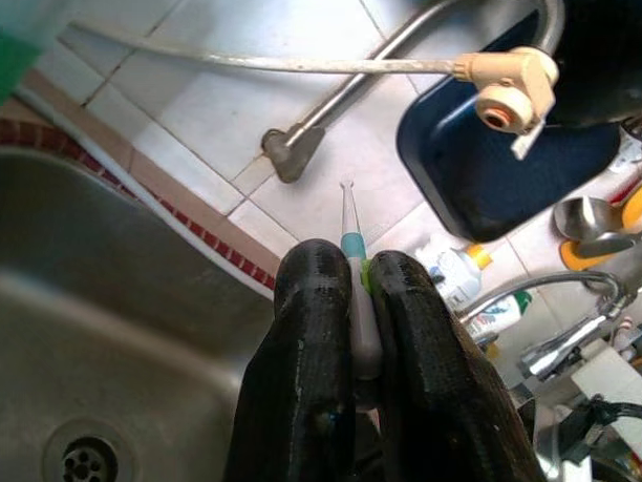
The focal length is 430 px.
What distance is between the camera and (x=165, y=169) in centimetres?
46.4

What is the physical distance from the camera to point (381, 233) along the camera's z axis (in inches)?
24.31

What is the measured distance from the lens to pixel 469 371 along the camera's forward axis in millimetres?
61

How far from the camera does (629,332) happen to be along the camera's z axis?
29.88 inches

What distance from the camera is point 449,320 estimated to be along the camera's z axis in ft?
0.232

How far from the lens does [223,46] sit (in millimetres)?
411

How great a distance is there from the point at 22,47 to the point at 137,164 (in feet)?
0.677

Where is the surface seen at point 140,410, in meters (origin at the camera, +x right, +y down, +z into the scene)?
(-0.186, 0.174, 0.434)

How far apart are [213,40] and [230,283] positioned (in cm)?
24.6

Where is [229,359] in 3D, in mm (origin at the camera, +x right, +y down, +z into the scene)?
(-116, 150, 533)

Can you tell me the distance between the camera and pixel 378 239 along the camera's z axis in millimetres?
623

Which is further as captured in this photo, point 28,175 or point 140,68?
point 140,68

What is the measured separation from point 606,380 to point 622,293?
0.255m

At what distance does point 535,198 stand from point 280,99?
1.238ft

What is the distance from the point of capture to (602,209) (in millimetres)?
626

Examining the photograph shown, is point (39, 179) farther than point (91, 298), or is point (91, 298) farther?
point (91, 298)

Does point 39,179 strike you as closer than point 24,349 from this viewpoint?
Yes
